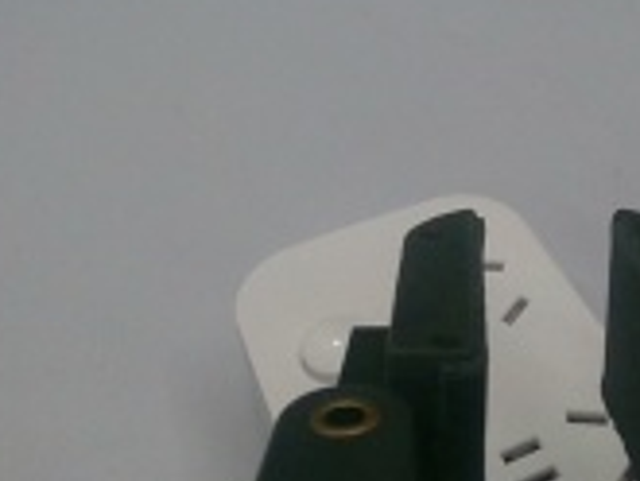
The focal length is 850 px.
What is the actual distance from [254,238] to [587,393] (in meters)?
0.11

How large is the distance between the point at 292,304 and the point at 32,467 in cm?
7.1

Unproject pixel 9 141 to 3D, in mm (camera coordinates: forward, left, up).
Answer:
(284, 96, 31)

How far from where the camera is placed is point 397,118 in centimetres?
27.5

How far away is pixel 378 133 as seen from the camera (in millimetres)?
270

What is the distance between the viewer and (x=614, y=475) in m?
0.15

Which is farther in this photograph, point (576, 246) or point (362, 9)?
point (362, 9)

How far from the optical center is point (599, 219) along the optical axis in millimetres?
235

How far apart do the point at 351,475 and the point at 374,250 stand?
0.431 feet

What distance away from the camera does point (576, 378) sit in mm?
164

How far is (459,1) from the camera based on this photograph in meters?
0.32

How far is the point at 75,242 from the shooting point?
0.822ft

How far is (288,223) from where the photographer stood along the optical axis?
0.809 ft

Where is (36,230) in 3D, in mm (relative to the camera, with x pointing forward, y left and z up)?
(255, 79, 3)

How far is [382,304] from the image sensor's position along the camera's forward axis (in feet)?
0.60

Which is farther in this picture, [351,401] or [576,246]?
[576,246]

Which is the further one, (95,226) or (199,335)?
(95,226)

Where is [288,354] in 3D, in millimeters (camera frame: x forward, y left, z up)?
(179, 6, -24)

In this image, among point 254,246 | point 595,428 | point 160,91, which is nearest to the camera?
point 595,428

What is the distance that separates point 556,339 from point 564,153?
0.331 feet

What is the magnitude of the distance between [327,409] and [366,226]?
12.9 cm

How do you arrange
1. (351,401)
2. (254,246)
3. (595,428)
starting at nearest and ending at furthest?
(351,401) → (595,428) → (254,246)
